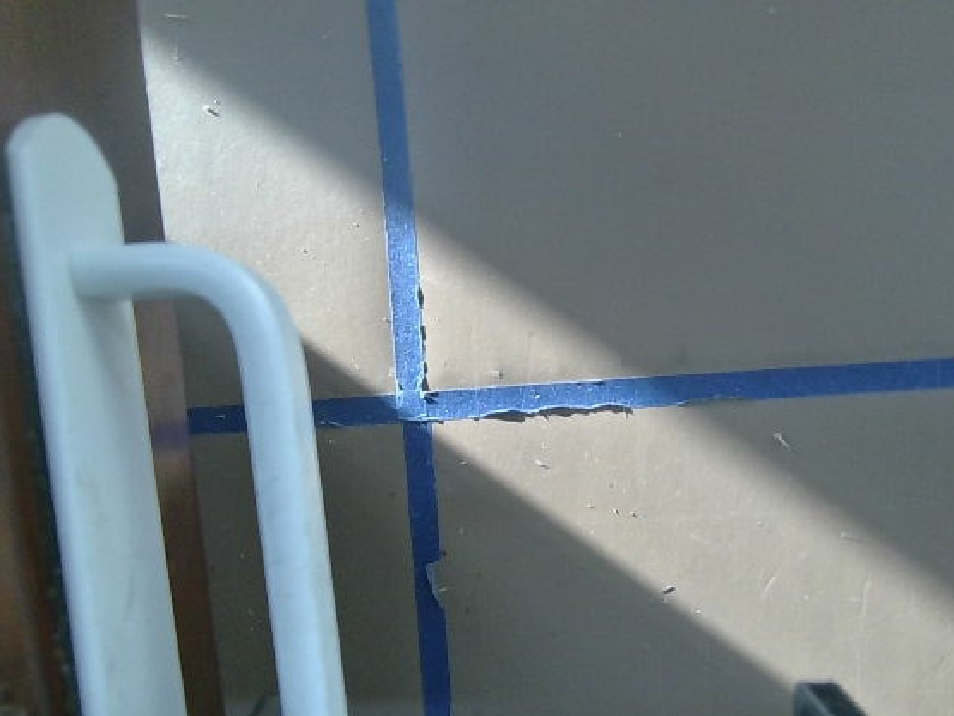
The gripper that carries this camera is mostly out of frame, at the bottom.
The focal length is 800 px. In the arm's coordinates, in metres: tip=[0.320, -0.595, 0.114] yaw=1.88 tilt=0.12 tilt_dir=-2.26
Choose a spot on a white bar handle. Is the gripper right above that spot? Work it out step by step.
White bar handle: at (81, 275)
Spot straight below the gripper: (547, 580)
Offset right in the picture ≈ -0.071 m
Offset up in the picture ≈ 0.080 m
Picture right, in the arm's axes = (cos(yaw), sin(yaw)) = (cos(1.88), sin(1.88)) = (-0.304, 0.953)
Picture up, in the arm's axes = (-sin(yaw), cos(yaw)) = (-0.953, -0.304)
Move = offset right * picture right + offset up * picture up = -0.071 * (-0.304, 0.953) + 0.080 * (-0.953, -0.304) = (-0.055, -0.092) m
Target = tip + move = (0.320, -0.595) + (-0.055, -0.092) = (0.265, -0.687) m
Distance to move = sqrt((-0.055)^2 + (-0.092)^2) = 0.107 m
Lined up (within 0.02 m)? 0.107 >= 0.02, so no
